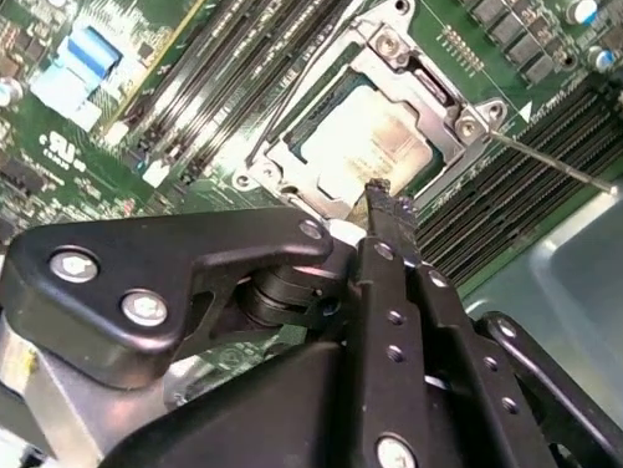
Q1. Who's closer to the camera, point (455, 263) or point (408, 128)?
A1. Point (408, 128).

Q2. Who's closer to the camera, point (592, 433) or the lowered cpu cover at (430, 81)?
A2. Point (592, 433).

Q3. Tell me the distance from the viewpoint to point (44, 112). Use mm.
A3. Approx. 207 millimetres.

